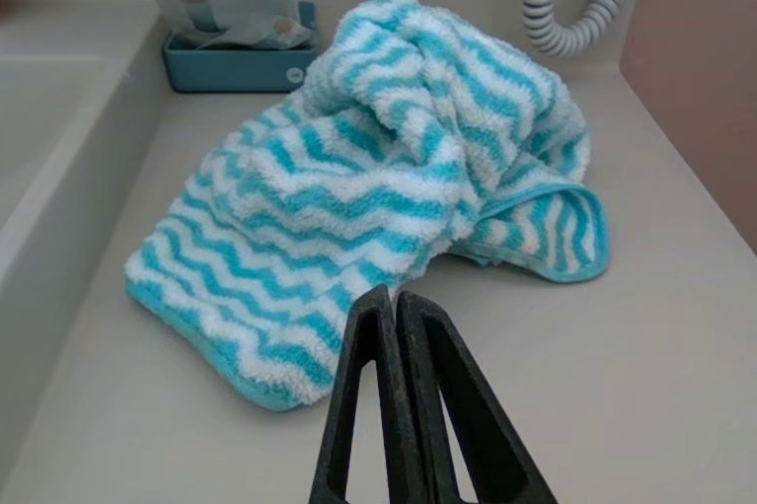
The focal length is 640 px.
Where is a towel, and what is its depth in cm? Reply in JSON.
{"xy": [415, 160], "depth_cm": 27.0}
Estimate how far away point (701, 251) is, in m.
0.354
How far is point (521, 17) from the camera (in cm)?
45.9
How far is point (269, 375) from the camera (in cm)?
26.1
